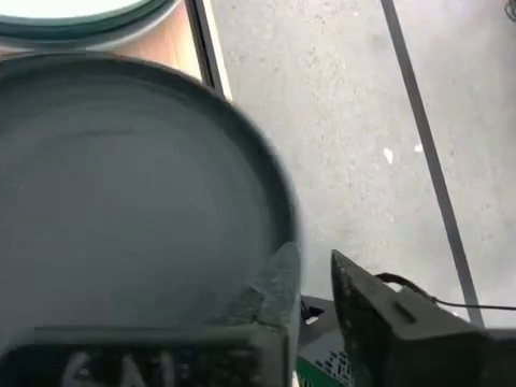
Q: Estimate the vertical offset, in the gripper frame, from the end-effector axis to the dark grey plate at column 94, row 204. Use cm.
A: Move the gripper 2.2 cm down.
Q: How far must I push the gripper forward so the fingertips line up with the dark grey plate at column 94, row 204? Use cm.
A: 9.3 cm ahead.
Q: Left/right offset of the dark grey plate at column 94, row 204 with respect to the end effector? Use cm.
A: 11.9 cm left.
